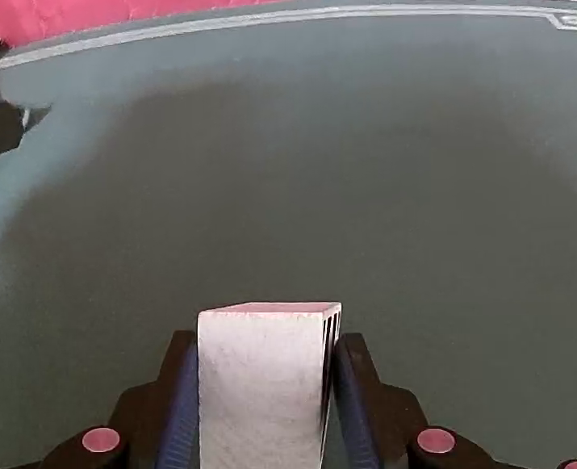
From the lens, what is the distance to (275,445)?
0.105 metres

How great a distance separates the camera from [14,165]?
0.931 feet

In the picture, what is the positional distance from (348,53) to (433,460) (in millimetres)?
296

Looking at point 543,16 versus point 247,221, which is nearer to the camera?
point 247,221

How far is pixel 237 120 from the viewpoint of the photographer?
0.924ft

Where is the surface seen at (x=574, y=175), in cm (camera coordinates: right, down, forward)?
(14.4, -2.8, 21.8)

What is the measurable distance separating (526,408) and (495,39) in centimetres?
27.2

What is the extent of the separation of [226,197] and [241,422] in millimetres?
145

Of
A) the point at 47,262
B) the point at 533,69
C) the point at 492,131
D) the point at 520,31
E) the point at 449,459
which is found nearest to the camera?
the point at 449,459

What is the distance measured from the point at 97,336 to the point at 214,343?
0.336 feet

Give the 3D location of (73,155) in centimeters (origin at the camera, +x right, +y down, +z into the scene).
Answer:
(-13.1, -4.8, 28.2)

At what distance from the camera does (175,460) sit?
0.079 meters

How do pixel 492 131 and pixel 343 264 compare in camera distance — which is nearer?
pixel 343 264

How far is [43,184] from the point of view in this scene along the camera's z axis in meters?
0.265

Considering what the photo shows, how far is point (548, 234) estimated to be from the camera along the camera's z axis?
19.7 cm

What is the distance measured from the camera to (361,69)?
0.306 meters

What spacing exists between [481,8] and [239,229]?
0.293m

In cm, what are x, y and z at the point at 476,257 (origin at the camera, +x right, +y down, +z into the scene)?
(7.7, 1.0, 19.5)

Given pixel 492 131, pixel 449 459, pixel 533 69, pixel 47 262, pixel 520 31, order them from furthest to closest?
pixel 520 31 → pixel 533 69 → pixel 492 131 → pixel 47 262 → pixel 449 459

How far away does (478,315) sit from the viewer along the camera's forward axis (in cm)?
17.6

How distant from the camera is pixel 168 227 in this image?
0.229 metres

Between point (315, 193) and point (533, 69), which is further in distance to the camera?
point (533, 69)

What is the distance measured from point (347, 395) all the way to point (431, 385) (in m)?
0.076
